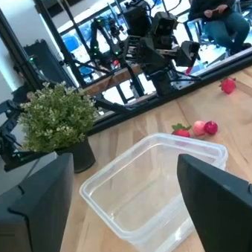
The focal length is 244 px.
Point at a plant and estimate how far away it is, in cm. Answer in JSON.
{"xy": [59, 116], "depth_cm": 50.4}
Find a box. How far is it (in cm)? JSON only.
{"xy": [151, 186], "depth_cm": 41.0}
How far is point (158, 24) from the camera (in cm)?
55.3
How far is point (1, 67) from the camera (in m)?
3.870
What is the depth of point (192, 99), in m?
0.666
